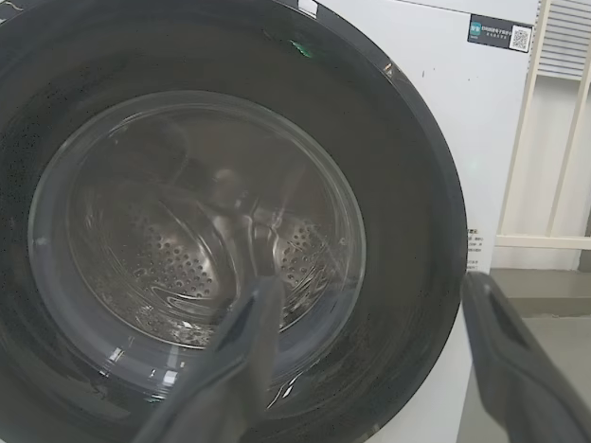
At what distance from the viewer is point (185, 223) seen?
1.595 ft

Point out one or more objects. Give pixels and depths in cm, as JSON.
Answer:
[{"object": "dark label", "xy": [501, 33], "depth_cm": 42.0}]

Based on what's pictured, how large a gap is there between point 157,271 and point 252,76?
230 mm

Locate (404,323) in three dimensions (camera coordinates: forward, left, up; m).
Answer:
(0.444, -0.110, -0.103)

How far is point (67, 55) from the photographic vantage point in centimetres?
37.6

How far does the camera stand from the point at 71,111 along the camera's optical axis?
1.322ft

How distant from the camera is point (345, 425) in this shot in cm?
46.3

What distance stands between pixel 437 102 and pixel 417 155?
74 mm

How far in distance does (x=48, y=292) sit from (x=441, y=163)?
0.382 meters

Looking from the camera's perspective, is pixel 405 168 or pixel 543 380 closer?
pixel 543 380

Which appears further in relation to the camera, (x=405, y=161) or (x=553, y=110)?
(x=553, y=110)

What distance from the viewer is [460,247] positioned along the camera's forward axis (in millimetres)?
413

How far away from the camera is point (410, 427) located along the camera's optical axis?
1.728 feet

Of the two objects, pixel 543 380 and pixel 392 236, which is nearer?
pixel 543 380

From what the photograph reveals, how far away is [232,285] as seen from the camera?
1.647 ft

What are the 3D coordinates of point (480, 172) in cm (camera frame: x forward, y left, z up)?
(45.4, -19.1, 5.0)

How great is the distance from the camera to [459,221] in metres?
0.406

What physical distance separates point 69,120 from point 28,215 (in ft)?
0.311
